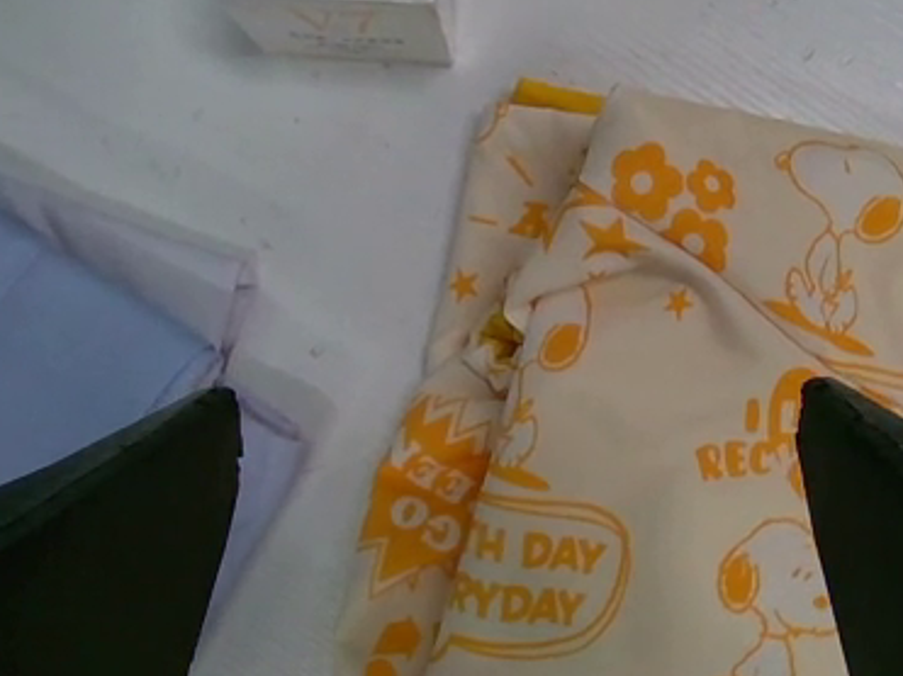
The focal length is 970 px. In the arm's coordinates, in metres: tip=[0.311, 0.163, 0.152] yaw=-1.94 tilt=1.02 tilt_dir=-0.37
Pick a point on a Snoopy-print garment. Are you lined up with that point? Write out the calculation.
Snoopy-print garment: pixel (743, 468)
Going straight down, the gripper lands at: (531, 411)
Gap right in the picture: about 0.050 m
Gap up in the picture: about -0.014 m
Picture right, in the arm's axes = (cos(yaw), sin(yaw)) = (cos(-1.94), sin(-1.94)) = (-0.361, -0.933)
Picture up, in the arm's axes = (-sin(yaw), cos(yaw)) = (0.933, -0.361)
Move = gap right * picture right + gap up * picture up = 0.050 * (-0.361, -0.933) + (-0.014) * (0.933, -0.361) = (-0.031, -0.042) m
New position = tip + move = (0.311, 0.163) + (-0.031, -0.042) = (0.280, 0.121) m
Length of the move = sqrt((-0.031)^2 + (-0.042)^2) = 0.052 m
Lined up (within 0.02 m)? 0.052 >= 0.02, so no
